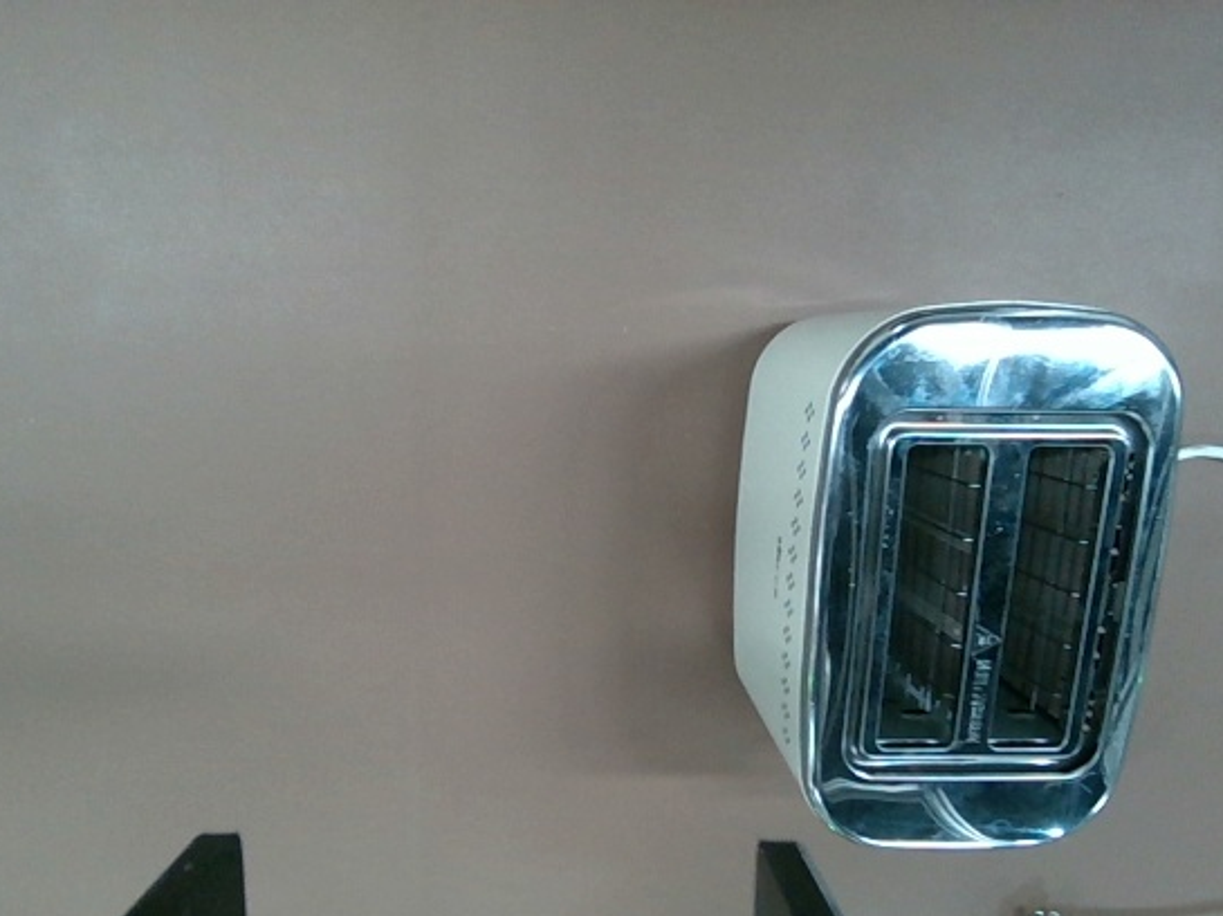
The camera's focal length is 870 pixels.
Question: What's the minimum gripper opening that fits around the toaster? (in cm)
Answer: roughly 20.2 centimeters

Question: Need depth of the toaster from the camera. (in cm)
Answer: roughly 38.2 centimeters

